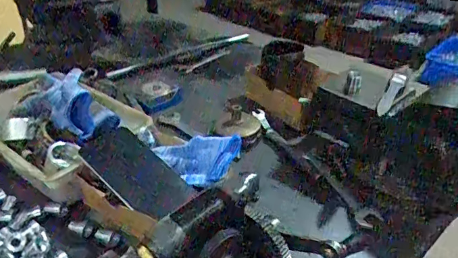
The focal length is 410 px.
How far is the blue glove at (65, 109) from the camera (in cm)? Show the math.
Endpoints: (47, 73), (115, 128)
Real size ≈ 12.5 cm
Size in pixels = √((115 − 47)² + (128 − 73)²) = 87 px
Depth = focal length × real size ÷ size in pixels = 410 × 12.5 ÷ 87 = 58.9 cm
